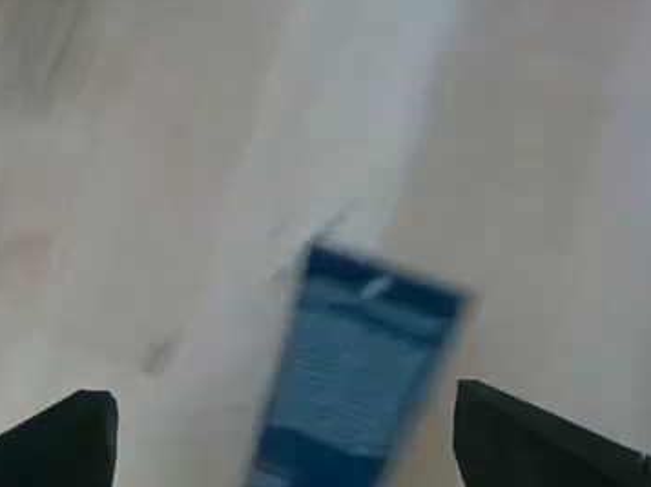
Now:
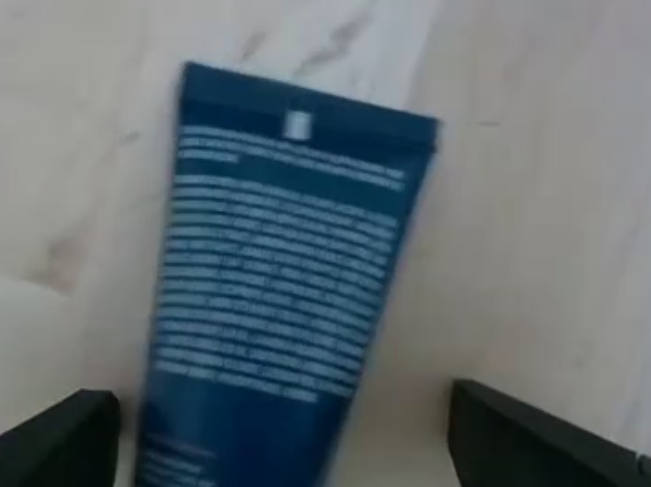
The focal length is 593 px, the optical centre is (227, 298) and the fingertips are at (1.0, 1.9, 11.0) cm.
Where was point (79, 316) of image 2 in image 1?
[169, 394]
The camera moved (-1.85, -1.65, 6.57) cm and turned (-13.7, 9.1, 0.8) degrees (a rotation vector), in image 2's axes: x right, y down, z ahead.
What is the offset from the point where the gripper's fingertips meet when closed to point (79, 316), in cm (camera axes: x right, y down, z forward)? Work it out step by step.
In image 1: (169, 394)
Lens distortion: small
With the camera's turn undone = (169, 394) rotated by (13.7, -9.1, -0.8) degrees = (73, 253)
Disparity in y = 253 − 316 = -63 px
Pixels from centre = 253 − 298 = -45 px
Depth = (focal length × move down − pixels from centre × move ahead) / disparity = (593 × (-1.65) − (-45) × 6.57) / (-63) = (-978.45 − (-295.65)) / (-63) = -682.8 / (-63) = 10.8 cm
Right of the camera = (x − centre x) × depth / focal length = (79 − 227) × 10.8 / 593 = -2.7 cm
Down from the camera = (y − centre y) × depth / focal length = (316 − 298) × 10.8 / 593 = 0.3 cm
Offset = (right, down, depth) − fingertips = (-2.7, 0.3, 10.8) − (1.0, 1.9, 11.0) = (-3.7, -1.6, -0.2) cm
Would the fingertips close on that exact spot? maybe
